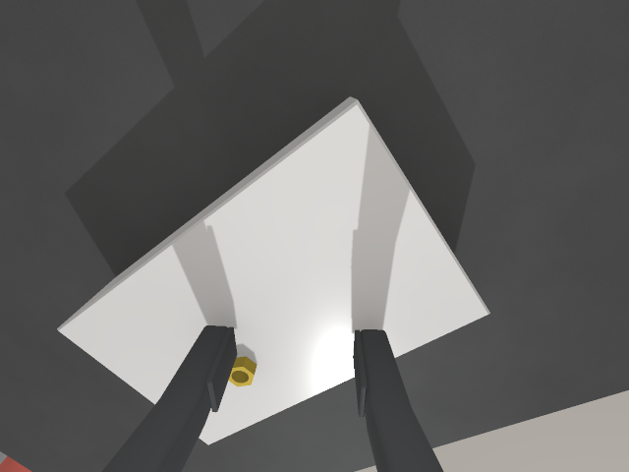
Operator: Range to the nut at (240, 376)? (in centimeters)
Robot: 12.0 centimeters.
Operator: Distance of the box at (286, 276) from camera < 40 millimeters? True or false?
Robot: False.
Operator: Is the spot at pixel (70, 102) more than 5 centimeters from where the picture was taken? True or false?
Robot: True.
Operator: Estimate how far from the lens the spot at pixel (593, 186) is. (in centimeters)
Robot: 12.2 centimeters.
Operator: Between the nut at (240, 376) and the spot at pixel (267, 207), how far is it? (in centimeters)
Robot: 6.9 centimeters.
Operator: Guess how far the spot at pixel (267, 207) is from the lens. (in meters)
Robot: 0.093 meters.
